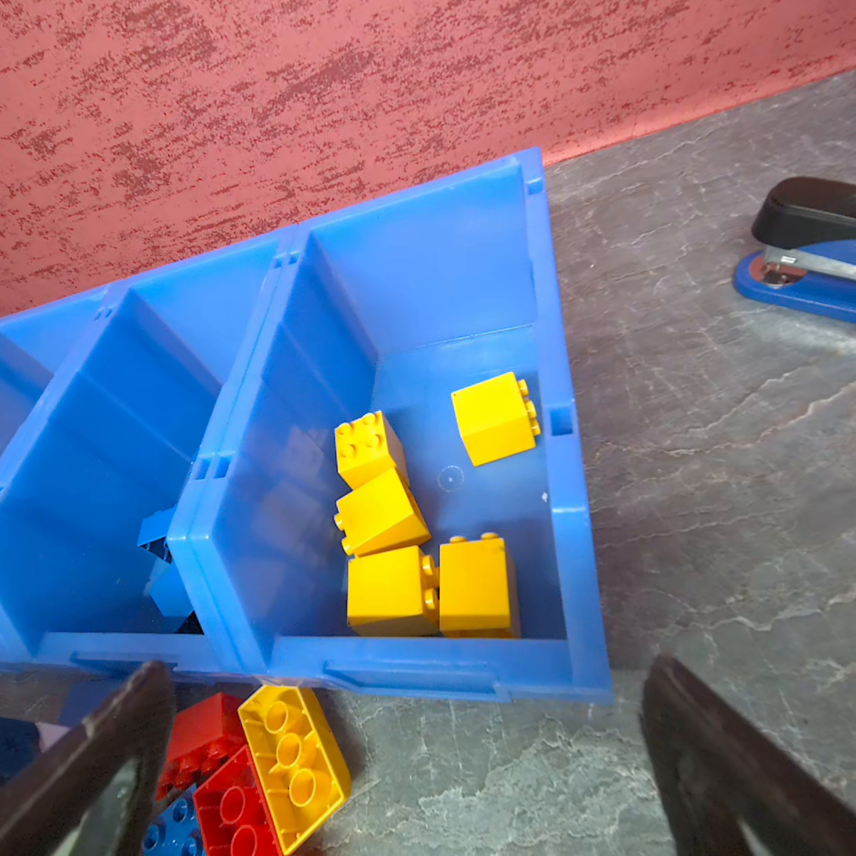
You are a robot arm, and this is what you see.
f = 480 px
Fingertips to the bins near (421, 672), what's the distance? 9.5 centimeters
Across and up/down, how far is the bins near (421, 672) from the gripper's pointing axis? 0.7 centimeters to the right, then 7.3 centimeters down
